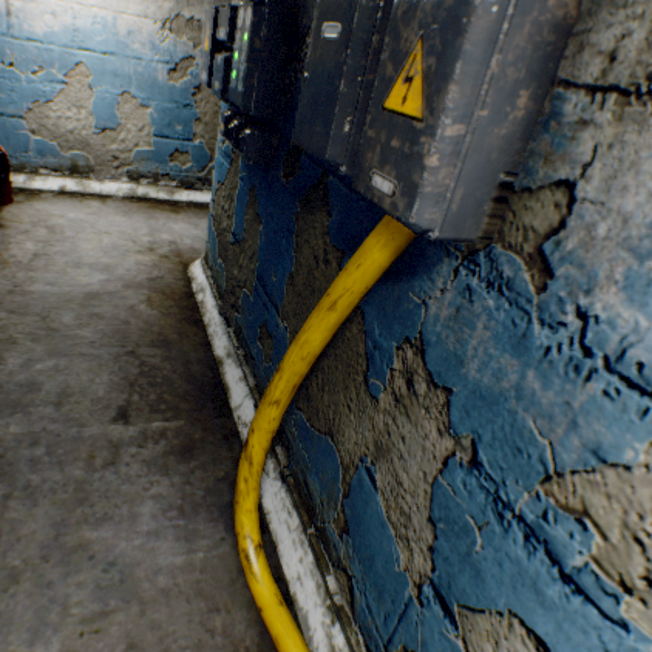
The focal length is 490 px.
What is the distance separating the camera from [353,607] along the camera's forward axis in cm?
145

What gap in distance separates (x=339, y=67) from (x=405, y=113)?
337 mm

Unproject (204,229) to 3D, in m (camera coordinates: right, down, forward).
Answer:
(-1.12, -0.89, 4.43)

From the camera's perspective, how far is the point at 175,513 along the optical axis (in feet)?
5.98

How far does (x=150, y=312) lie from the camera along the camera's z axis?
2987mm

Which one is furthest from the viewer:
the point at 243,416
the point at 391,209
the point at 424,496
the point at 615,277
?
the point at 243,416

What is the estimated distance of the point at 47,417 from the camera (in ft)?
6.78

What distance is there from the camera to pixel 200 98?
4.57 metres

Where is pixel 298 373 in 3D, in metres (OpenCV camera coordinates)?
(-0.08, 0.13, 1.37)

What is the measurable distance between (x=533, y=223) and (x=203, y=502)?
1.58 metres

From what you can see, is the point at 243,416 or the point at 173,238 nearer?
the point at 243,416

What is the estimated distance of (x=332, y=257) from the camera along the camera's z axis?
155 cm

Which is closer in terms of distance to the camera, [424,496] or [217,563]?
[424,496]

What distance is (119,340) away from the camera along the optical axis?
8.75 ft

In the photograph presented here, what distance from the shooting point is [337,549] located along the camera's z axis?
1.54 m

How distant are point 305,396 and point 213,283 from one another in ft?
5.28

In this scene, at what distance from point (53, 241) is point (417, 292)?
335cm

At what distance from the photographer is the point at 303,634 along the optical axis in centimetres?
154

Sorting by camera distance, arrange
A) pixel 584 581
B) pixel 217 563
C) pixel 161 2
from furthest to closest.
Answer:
pixel 161 2 > pixel 217 563 > pixel 584 581

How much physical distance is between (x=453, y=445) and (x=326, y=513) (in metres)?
0.71

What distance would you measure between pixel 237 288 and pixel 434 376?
5.57 feet

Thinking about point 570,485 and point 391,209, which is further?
point 391,209

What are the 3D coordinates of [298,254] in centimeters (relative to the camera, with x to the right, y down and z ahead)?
(-10, -27, 180)
